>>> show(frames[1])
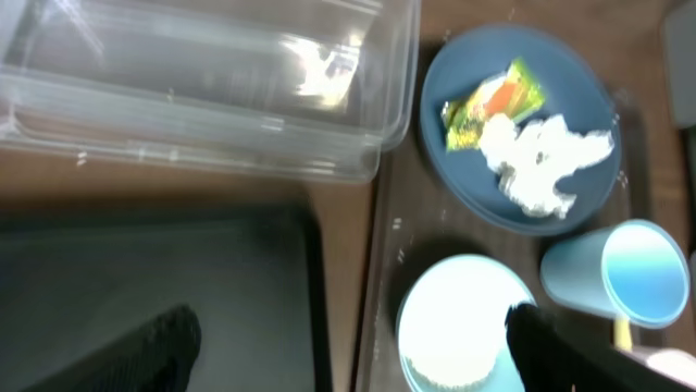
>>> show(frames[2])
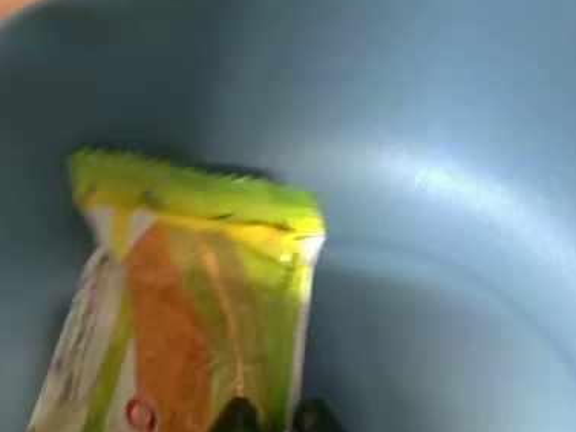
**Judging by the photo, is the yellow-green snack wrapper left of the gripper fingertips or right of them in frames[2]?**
left

